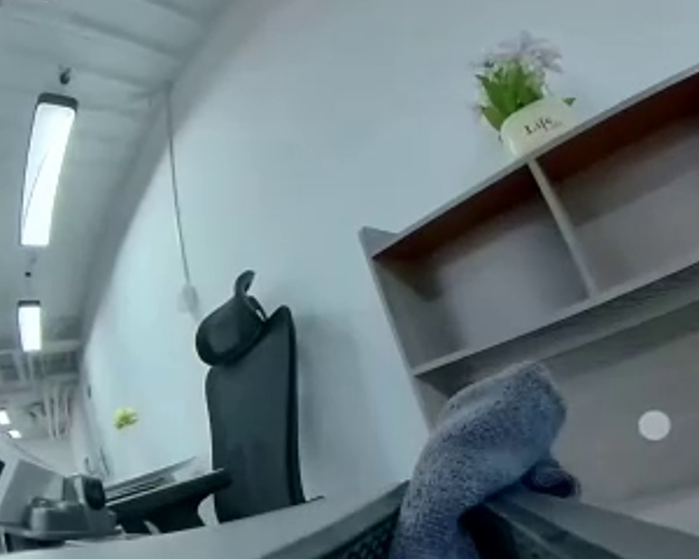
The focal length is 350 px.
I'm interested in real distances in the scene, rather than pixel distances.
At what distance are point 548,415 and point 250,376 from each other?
0.857m

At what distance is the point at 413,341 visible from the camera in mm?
584

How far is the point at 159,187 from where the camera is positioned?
178.7 cm

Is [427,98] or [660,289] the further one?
[427,98]

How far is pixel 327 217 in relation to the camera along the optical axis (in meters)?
0.887

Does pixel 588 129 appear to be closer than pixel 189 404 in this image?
Yes

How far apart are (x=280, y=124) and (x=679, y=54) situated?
99.5 cm

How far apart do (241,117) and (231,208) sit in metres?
0.322

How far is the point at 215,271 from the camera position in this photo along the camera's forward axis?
4.264 ft

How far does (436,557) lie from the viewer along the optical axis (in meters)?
0.070

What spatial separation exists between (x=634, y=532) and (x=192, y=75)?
6.841ft

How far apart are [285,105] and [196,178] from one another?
0.604 metres

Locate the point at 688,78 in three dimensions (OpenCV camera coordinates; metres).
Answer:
(0.386, -0.266, 0.273)

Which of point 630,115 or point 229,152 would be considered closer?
point 630,115

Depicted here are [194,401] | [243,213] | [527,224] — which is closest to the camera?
[527,224]

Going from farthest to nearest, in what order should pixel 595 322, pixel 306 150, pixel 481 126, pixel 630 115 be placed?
1. pixel 306 150
2. pixel 481 126
3. pixel 595 322
4. pixel 630 115

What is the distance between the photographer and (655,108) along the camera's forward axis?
330mm

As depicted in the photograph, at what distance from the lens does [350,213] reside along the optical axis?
2.729 feet

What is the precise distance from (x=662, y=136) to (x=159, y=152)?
2111mm

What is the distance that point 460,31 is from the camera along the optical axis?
25.45 inches

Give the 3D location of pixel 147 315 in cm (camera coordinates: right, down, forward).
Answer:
(-107.5, 17.1, 184.7)

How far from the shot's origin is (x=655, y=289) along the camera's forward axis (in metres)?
0.357

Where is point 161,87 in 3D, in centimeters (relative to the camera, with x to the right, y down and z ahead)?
(-106.6, -104.4, 183.3)
